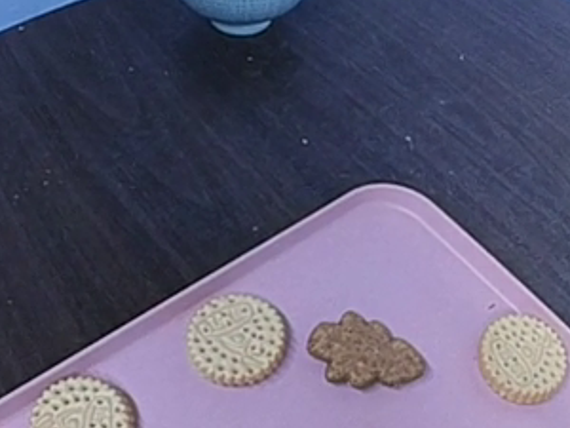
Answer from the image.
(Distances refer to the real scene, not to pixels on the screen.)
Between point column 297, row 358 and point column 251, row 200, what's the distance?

105 mm

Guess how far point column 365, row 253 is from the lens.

350 mm

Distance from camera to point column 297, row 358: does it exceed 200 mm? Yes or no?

yes

